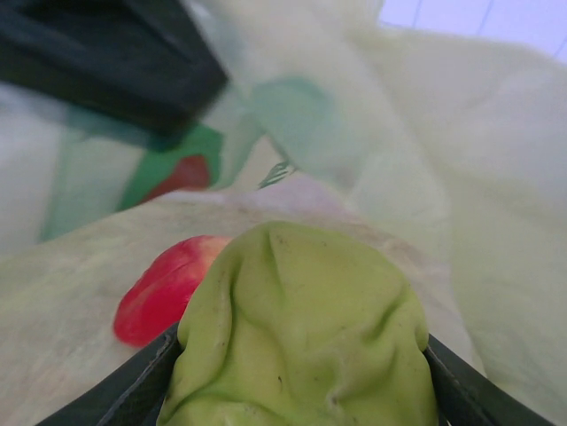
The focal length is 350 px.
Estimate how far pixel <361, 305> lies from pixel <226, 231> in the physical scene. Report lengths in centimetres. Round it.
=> Close to 18 cm.
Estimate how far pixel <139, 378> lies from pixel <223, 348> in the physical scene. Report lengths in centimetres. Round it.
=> Close to 2 cm.
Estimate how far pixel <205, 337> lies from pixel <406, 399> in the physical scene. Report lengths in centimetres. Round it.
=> Close to 4 cm.
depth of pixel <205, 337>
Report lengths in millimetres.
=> It's 77 mm away.
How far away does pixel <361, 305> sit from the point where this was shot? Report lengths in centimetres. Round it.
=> The depth is 8 cm.
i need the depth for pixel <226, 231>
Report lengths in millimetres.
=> It's roughly 253 mm from the lens.
